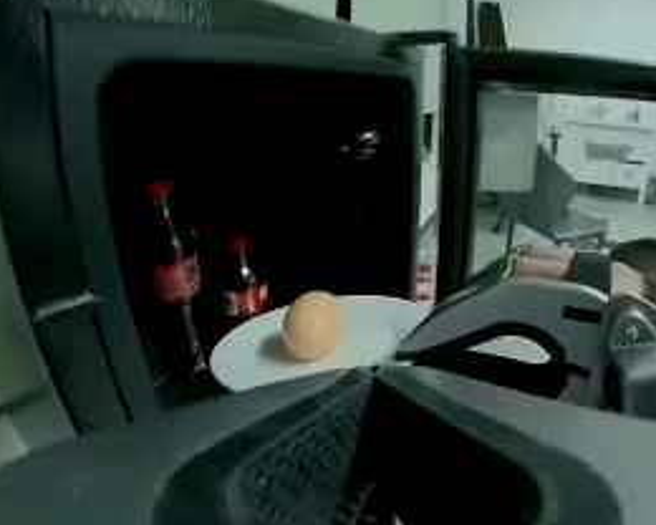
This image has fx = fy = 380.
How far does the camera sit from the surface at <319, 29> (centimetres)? 19.7 centimetres.
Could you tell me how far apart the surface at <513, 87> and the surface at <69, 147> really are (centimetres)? 36.4 centimetres.
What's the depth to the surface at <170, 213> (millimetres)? 391 millimetres.
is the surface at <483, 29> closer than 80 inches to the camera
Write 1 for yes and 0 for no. 0
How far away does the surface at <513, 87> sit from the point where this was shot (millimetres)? 318 millimetres.
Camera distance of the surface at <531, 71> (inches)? 11.8 inches.
